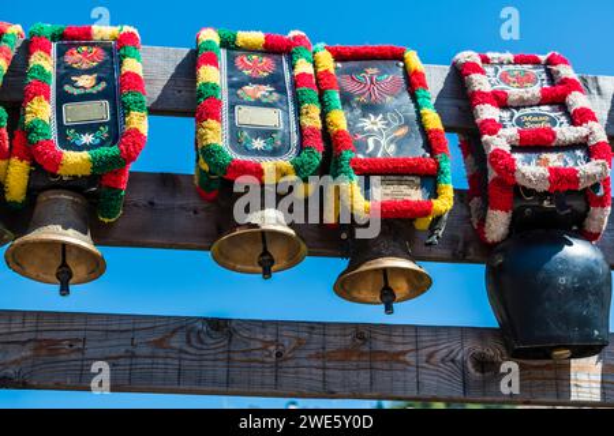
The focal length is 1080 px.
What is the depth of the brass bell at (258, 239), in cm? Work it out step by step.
Edge pixels: (217, 264), (282, 213)
Actual size ≈ 30.6 cm
Size in the image = √((282 - 217)² + (264 - 213)²) = 83 px
Depth = focal length × actual size / size in the image = 1080 × 30.6 / 83 = 398.2 cm
